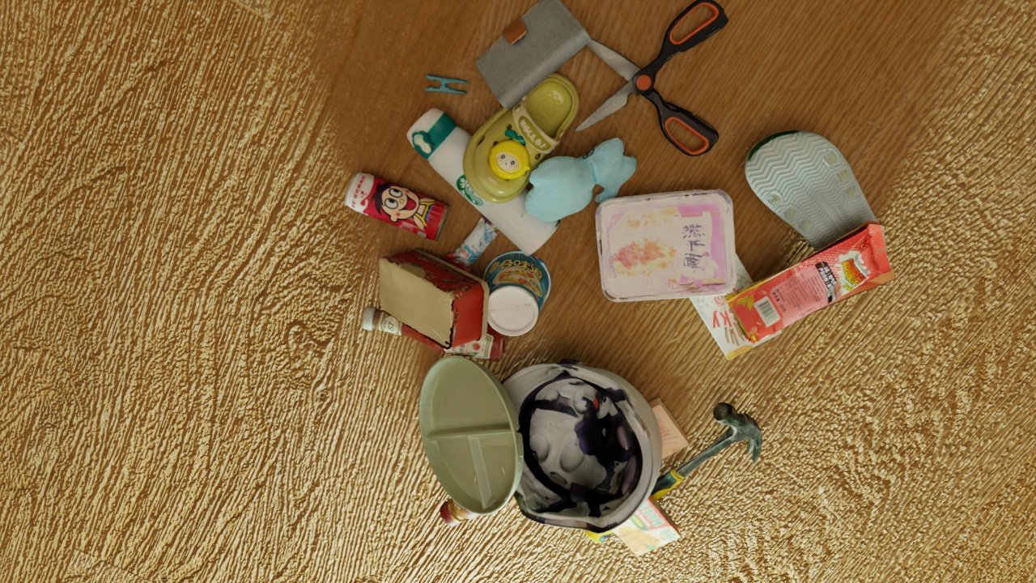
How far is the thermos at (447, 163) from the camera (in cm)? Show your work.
Edges: (418, 118), (542, 244)
Physical size across the line of sight ~ 23.1 cm
Size in pixels = sqrt((542 - 418)**2 + (244 - 118)**2) = 177 px
Focal length ~ 740 px
Distance = focal length * physical size / size in pixels = 740 * 23.1 / 177 = 96.6 cm
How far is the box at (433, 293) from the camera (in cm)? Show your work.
Edges: (379, 270), (487, 326)
Physical size across the line of sight ~ 16.2 cm
Size in pixels = sqrt((487 - 379)**2 + (326 - 270)**2) = 122 px
Distance = focal length * physical size / size in pixels = 740 * 16.2 / 122 = 98.3 cm
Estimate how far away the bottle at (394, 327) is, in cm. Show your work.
Edges: (361, 319), (502, 350)
Physical size across the line of sight ~ 20.6 cm
Size in pixels = sqrt((502 - 361)**2 + (350 - 319)**2) = 144 px
Distance = focal length * physical size / size in pixels = 740 * 20.6 / 144 = 105.9 cm
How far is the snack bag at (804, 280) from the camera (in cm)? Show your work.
Edges: (735, 319), (885, 247)
Physical size across the line of sight ~ 21.5 cm
Size in pixels = sqrt((885 - 735)**2 + (319 - 247)**2) = 166 px
Distance = focal length * physical size / size in pixels = 740 * 21.5 / 166 = 95.8 cm
